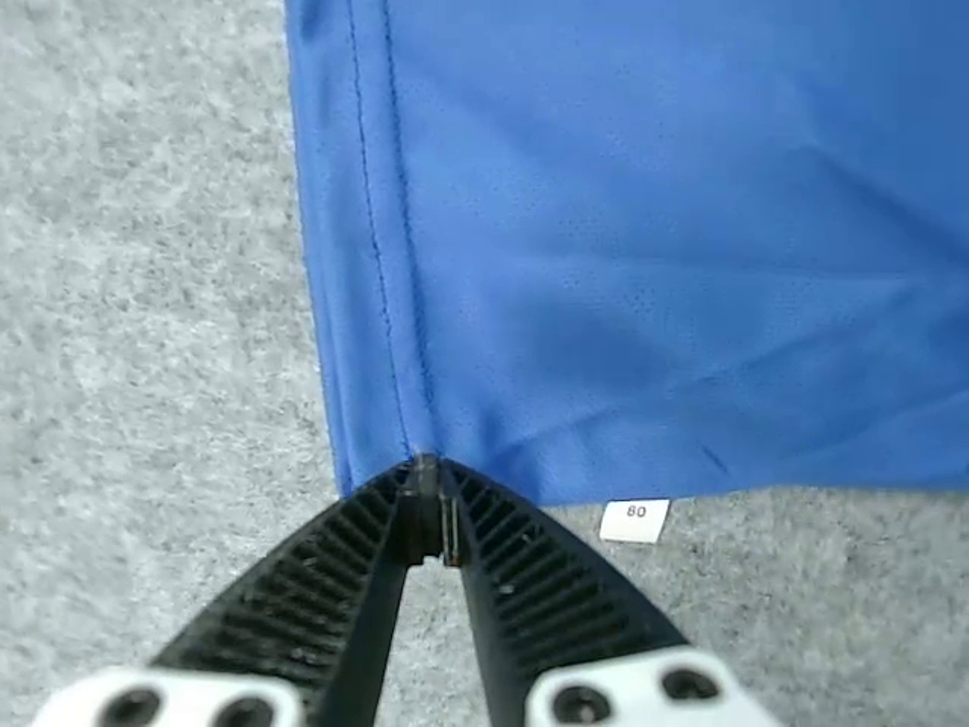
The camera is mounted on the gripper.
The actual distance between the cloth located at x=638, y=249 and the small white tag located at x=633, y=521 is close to 64 millimeters.
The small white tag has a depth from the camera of 163 millimeters.
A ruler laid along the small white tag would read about 14 millimeters.
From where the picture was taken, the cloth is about 145 millimeters away.
